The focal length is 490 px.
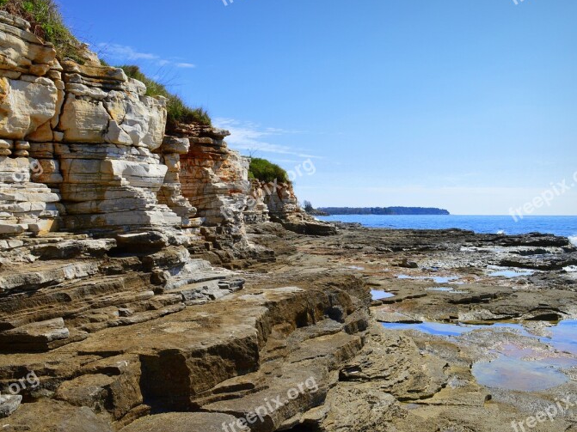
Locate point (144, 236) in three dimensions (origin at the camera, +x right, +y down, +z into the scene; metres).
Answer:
(-2.97, 0.42, 10.15)

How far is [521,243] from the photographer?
44.8 meters

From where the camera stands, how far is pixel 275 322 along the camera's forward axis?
33.4 feet

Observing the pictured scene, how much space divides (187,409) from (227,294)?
3916 millimetres

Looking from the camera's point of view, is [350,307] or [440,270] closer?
[350,307]

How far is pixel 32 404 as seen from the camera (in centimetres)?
620

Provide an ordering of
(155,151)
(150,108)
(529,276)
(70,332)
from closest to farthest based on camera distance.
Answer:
(70,332) < (150,108) < (155,151) < (529,276)

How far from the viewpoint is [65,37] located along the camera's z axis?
35.0 ft

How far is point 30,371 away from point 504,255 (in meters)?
35.9

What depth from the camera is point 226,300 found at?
34.1 feet

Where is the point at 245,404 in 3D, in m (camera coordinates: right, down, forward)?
(-0.64, 2.82, 7.34)

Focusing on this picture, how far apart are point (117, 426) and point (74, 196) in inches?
207

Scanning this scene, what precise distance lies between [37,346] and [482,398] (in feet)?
28.0

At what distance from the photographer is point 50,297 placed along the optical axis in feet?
25.3

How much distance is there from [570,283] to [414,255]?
43.3 ft

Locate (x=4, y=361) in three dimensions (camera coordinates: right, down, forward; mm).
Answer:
(-3874, 1984, 6737)

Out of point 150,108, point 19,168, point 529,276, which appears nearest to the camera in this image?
point 19,168

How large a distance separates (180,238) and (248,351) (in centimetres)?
398

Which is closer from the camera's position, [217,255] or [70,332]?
[70,332]

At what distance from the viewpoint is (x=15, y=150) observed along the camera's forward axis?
9238 millimetres

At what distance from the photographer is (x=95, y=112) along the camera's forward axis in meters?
10.3

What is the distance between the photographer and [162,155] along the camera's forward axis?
48.0 feet

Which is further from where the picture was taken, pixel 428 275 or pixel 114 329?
pixel 428 275
